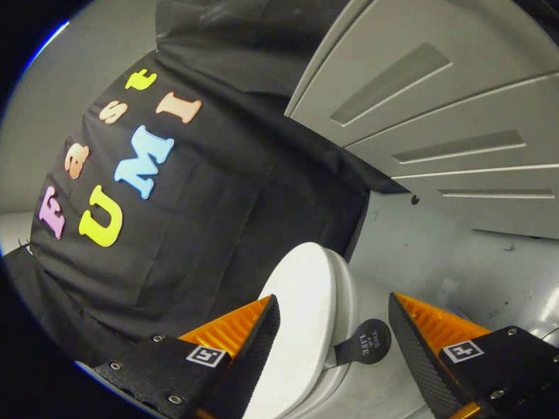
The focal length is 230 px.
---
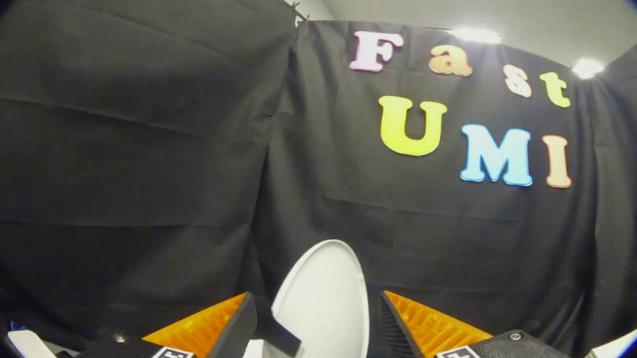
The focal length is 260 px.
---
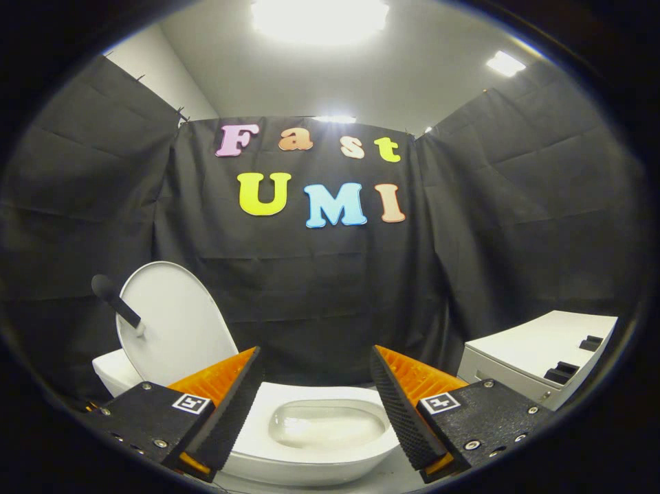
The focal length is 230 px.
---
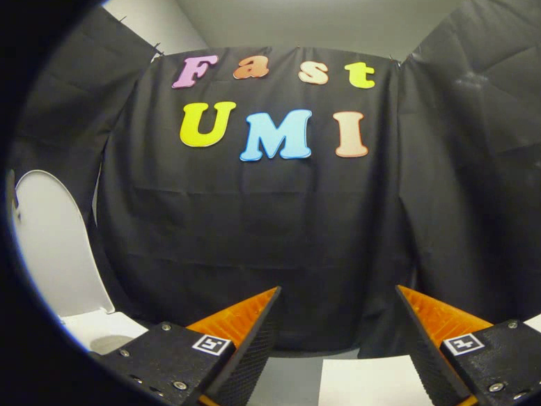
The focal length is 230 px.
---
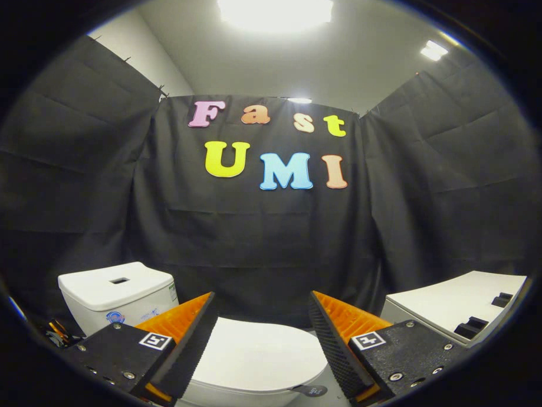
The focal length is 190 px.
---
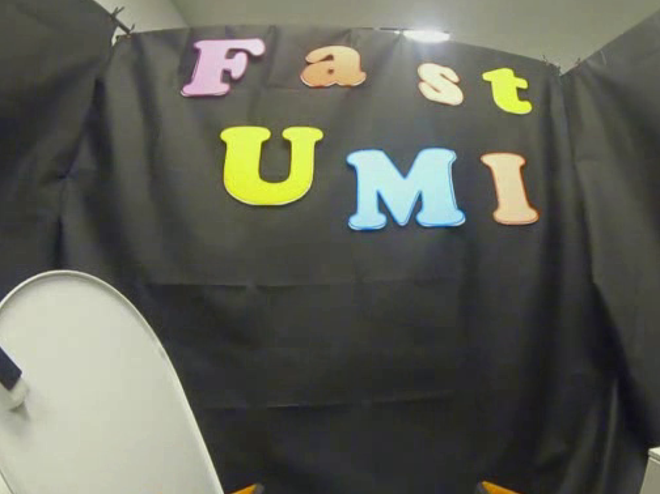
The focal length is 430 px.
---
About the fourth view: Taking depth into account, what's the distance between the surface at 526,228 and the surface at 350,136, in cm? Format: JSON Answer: {"answer_cm": 87.7}
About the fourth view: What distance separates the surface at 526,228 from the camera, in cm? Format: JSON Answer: {"answer_cm": 27.3}
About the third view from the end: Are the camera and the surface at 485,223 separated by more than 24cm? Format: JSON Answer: {"answer": true}
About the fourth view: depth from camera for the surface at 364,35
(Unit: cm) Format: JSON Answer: {"answer_cm": 150.4}
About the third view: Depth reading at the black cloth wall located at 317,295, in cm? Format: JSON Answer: {"answer_cm": 111.2}
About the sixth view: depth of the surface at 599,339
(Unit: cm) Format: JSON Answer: {"answer_cm": 104.1}
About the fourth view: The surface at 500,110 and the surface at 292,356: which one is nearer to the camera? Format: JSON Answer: {"answer": "surface at 500,110"}
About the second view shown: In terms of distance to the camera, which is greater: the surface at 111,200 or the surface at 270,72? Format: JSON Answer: {"answer": "surface at 270,72"}
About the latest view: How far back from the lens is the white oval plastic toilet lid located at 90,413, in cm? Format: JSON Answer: {"answer_cm": 32.2}
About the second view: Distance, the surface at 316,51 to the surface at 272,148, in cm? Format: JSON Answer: {"answer_cm": 63.4}
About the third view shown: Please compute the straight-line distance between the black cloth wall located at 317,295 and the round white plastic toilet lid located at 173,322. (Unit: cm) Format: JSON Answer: {"answer_cm": 84.4}
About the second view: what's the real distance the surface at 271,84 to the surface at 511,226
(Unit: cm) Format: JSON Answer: {"answer_cm": 129.9}
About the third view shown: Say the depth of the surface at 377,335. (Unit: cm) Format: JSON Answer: {"answer_cm": 112.5}
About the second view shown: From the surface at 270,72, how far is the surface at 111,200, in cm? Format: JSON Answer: {"answer_cm": 92.4}
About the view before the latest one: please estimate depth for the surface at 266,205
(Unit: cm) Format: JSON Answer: {"answer_cm": 118.3}
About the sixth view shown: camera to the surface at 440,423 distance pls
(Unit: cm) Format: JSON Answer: {"answer_cm": 103.8}
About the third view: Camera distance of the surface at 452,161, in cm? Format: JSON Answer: {"answer_cm": 116.7}
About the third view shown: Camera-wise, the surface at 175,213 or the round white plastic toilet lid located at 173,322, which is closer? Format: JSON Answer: {"answer": "round white plastic toilet lid located at 173,322"}
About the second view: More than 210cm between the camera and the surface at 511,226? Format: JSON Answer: {"answer": false}
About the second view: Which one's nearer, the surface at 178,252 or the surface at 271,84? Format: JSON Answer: {"answer": "surface at 178,252"}
